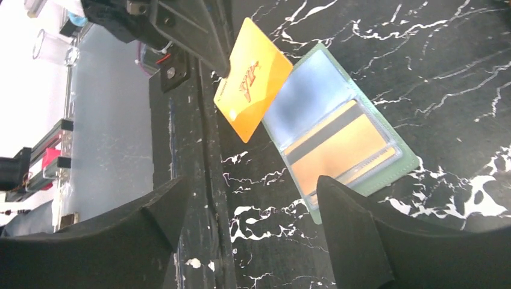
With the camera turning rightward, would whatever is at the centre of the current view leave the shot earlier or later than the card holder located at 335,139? earlier
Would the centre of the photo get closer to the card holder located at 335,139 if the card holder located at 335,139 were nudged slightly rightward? no
